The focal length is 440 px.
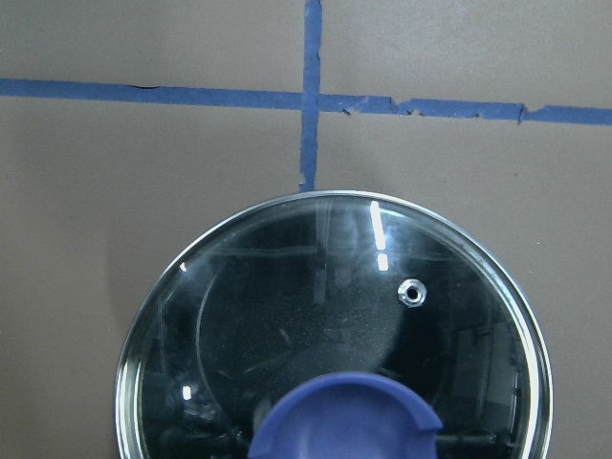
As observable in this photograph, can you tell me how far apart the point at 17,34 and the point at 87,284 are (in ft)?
0.49

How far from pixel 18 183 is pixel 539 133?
310mm

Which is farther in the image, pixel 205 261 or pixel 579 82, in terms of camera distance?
pixel 579 82

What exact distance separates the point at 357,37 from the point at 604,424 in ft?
0.93

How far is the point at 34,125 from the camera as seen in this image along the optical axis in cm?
25.8

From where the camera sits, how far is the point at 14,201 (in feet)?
0.85

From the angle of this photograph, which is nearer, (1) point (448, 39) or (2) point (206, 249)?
(2) point (206, 249)

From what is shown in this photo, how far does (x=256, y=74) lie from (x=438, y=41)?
108 mm

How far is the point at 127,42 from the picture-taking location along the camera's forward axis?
0.842ft

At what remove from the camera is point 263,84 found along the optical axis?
0.852 ft

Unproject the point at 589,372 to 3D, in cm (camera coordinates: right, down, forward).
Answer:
(17.6, 8.7, 27.5)

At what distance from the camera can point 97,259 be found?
263 millimetres

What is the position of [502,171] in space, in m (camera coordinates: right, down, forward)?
(0.117, -0.036, 0.266)

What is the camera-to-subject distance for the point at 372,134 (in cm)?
26.3

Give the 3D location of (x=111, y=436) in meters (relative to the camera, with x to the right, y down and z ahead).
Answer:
(-0.118, 0.124, 0.268)

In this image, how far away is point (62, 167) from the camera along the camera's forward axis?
26.0cm

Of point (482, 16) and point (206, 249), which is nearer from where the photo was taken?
point (206, 249)

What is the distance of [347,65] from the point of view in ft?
0.85

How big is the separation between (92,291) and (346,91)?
7.53 inches

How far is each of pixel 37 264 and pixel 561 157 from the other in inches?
12.55

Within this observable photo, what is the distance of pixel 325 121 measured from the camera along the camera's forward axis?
0.26 m
